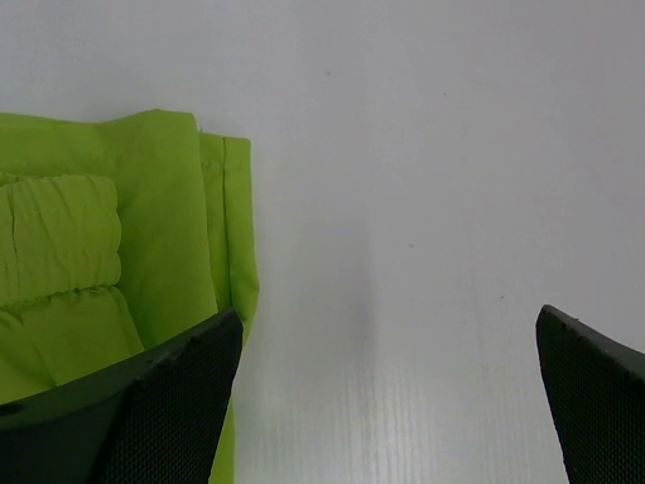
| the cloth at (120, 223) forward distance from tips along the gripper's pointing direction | 3 inches. |
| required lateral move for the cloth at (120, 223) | Left. |
